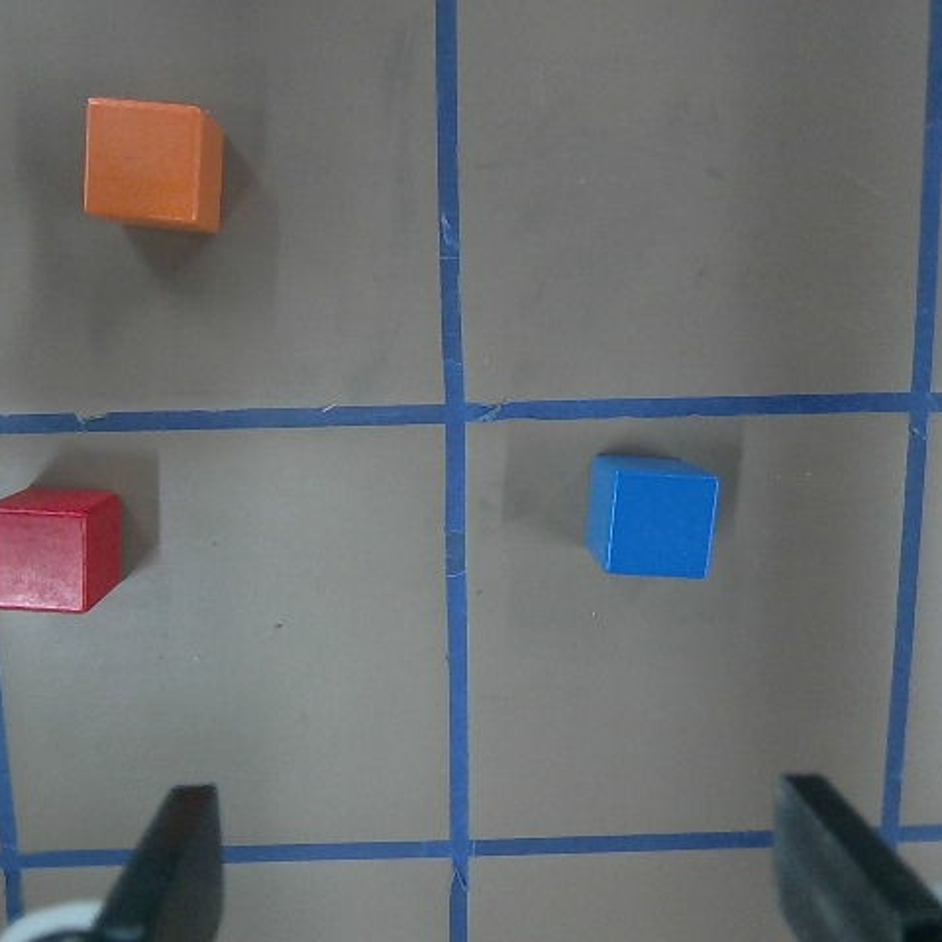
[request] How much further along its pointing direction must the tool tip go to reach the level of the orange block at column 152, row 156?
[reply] 24.8cm
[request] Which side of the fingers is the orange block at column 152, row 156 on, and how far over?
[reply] 13.0cm to the left
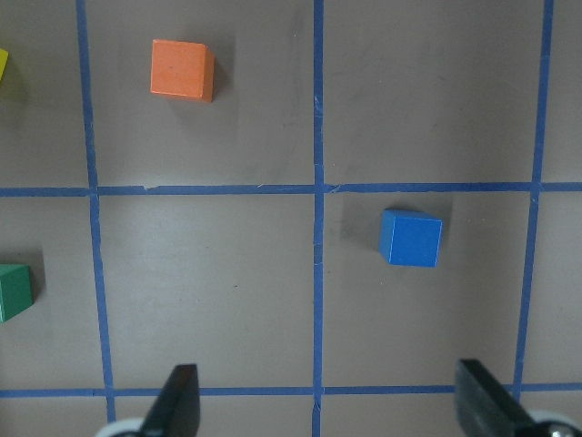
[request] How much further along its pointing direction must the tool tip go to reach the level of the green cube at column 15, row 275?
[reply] 28.8cm
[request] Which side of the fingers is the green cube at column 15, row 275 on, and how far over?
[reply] 31.1cm to the left
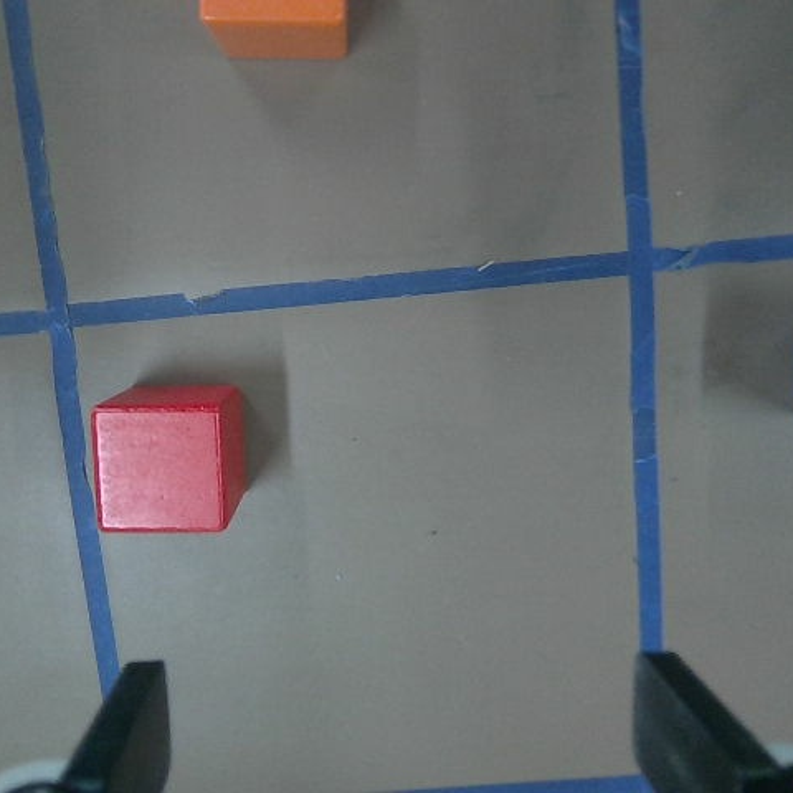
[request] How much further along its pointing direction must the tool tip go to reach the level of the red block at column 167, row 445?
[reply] 12.7cm
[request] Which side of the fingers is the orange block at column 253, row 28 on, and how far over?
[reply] 4.2cm to the left
